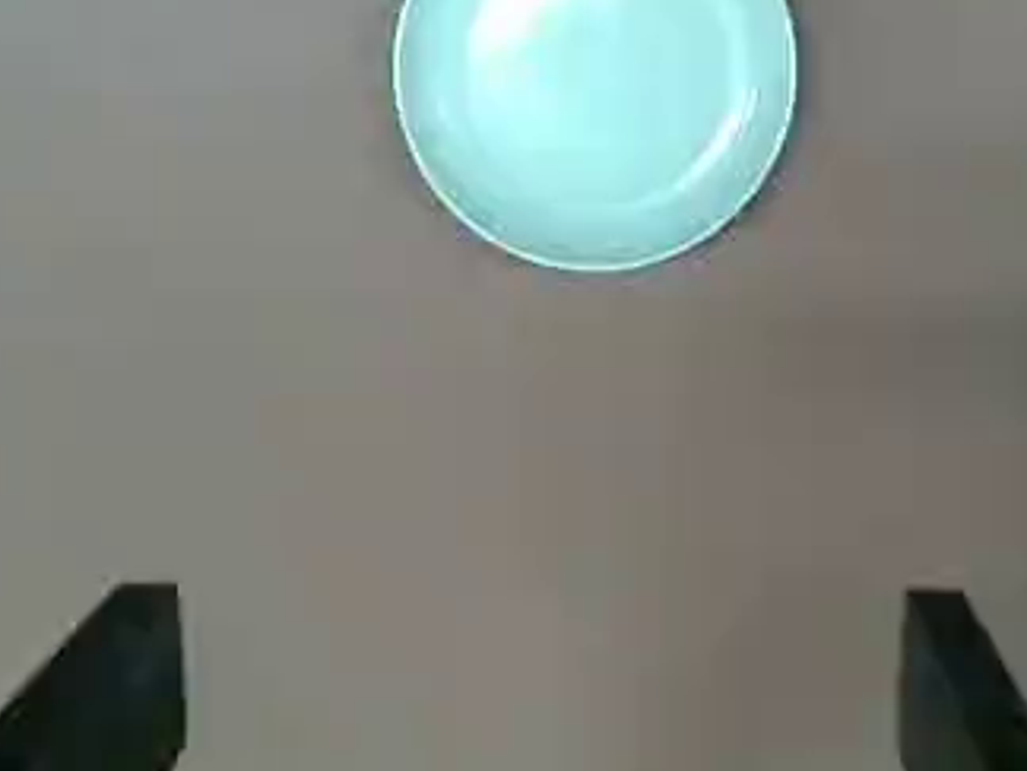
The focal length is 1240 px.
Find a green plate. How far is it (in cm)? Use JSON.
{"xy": [597, 55], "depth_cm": 62.7}
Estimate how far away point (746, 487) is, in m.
0.661
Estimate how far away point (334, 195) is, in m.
0.648
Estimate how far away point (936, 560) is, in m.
0.664
